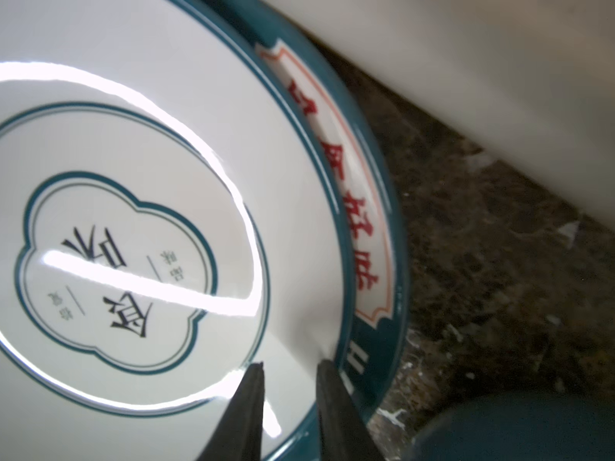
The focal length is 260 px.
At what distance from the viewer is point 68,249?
10.8 cm

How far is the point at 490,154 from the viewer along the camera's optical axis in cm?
9.0

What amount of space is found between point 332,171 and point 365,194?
12mm

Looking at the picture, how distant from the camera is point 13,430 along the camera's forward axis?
128 mm

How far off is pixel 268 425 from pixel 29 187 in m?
0.137

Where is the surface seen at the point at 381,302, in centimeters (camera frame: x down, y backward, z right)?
(2.1, -8.3, 2.3)

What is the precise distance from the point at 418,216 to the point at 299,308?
5.6cm

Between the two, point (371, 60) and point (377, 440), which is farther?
point (377, 440)

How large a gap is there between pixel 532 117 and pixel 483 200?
0.026 meters

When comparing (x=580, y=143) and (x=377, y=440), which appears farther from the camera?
(x=377, y=440)

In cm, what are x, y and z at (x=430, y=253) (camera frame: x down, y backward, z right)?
(0.8, -10.3, 4.7)

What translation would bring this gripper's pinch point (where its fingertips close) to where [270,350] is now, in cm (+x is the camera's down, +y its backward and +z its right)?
(-0.3, -1.3, -0.9)

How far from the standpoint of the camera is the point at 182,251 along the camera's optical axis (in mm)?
103

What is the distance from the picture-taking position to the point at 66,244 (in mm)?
107

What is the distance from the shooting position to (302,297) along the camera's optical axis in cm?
9.6

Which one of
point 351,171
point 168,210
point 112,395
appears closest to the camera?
point 351,171

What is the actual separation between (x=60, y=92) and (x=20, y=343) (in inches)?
4.81

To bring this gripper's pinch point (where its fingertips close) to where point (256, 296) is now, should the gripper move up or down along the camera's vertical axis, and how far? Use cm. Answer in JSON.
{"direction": "up", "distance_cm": 2.5}

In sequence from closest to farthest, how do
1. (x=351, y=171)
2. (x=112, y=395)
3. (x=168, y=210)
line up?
(x=351, y=171) → (x=168, y=210) → (x=112, y=395)

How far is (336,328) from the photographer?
94 millimetres

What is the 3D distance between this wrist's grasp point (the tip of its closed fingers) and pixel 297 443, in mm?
34

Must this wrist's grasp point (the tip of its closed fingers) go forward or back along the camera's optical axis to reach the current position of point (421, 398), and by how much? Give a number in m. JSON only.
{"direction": "forward", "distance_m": 0.027}

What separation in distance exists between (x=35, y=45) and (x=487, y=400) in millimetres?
188

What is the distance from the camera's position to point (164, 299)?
4.37 inches

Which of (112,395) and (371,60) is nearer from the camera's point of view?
(371,60)

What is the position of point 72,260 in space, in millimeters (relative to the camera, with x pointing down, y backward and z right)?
(13, -109, -106)

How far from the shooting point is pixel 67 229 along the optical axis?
0.343 ft
